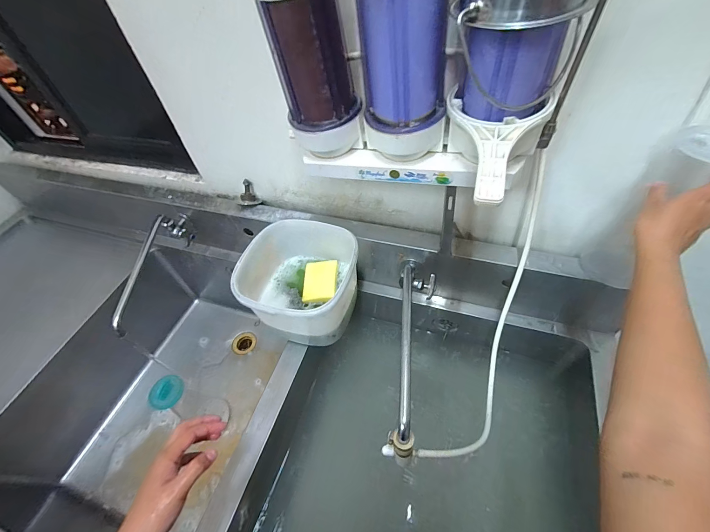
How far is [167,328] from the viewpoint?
1.027m

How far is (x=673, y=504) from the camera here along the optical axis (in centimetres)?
21.3

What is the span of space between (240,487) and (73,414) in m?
0.595

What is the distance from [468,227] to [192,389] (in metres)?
0.871

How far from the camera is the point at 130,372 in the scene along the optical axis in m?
0.922

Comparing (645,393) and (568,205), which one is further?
(568,205)

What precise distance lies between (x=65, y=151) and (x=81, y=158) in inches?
2.01

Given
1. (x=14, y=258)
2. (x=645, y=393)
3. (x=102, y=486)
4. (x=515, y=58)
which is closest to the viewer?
(x=645, y=393)

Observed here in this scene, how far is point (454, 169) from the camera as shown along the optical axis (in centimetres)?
45.5

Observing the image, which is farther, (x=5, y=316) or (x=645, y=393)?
(x=5, y=316)

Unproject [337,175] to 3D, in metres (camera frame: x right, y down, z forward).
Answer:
(-0.029, -0.148, 0.516)

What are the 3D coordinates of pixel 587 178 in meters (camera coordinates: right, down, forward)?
(0.394, -0.148, 0.534)

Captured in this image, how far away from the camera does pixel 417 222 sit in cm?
70.1

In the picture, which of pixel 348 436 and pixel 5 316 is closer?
pixel 348 436

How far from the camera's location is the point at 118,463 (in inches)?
31.93

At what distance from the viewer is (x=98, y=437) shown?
33.51 inches

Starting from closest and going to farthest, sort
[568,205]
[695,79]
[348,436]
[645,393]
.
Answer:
[645,393] → [695,79] → [568,205] → [348,436]

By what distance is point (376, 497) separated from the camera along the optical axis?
60.1 centimetres

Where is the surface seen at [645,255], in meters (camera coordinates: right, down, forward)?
(0.342, -0.012, 0.371)

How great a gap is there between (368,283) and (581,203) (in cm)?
44.7

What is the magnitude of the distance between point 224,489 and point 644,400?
0.603 meters

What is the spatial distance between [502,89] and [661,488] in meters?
0.382

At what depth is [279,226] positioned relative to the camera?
682 mm
